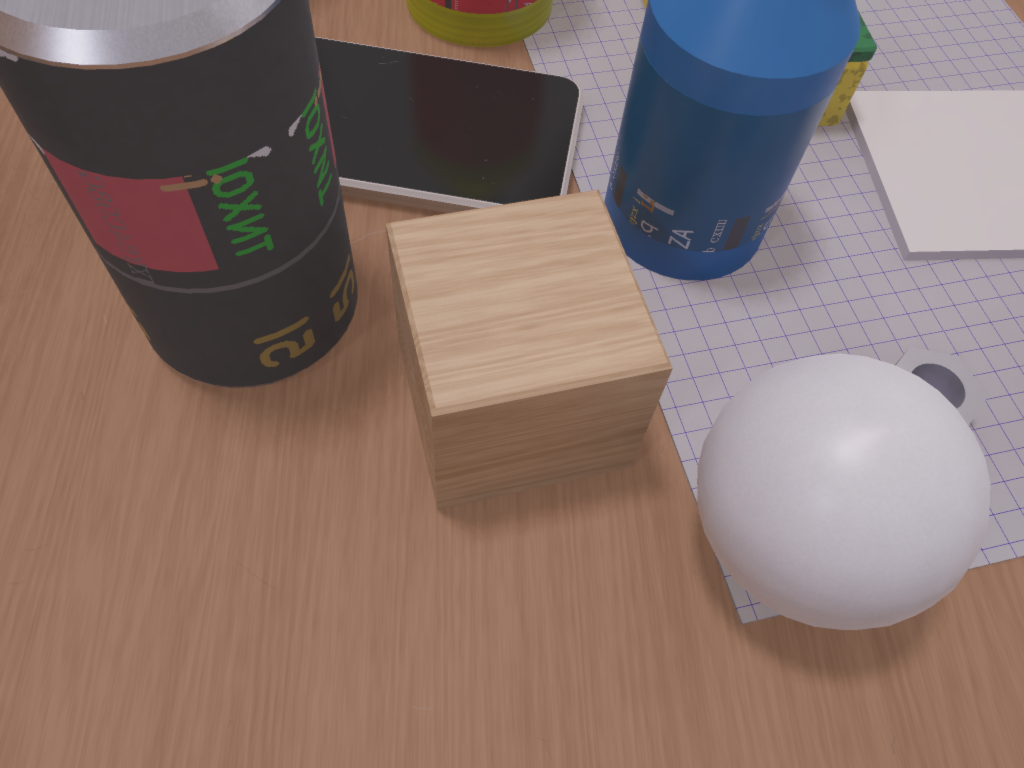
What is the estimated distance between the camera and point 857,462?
0.17 meters

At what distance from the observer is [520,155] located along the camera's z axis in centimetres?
29.2

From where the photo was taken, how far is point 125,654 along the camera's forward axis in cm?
21.0

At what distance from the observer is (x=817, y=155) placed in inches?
12.29

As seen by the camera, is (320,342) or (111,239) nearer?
(111,239)

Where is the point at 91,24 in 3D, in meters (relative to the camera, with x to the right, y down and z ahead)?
(-0.074, -0.063, 0.147)

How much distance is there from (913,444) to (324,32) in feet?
0.90

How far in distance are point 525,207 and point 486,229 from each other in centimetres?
1.3

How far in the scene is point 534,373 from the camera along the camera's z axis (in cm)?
19.1

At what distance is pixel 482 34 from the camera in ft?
1.07

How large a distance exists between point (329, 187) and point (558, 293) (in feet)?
0.21

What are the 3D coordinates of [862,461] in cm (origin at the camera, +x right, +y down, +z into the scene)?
(7.3, 1.6, 17.4)

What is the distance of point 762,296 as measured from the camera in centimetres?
27.7

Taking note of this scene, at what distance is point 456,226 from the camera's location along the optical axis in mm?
212

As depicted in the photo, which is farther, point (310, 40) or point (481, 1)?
point (481, 1)

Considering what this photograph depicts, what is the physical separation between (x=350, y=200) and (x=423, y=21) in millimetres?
95

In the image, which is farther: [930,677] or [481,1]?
[481,1]
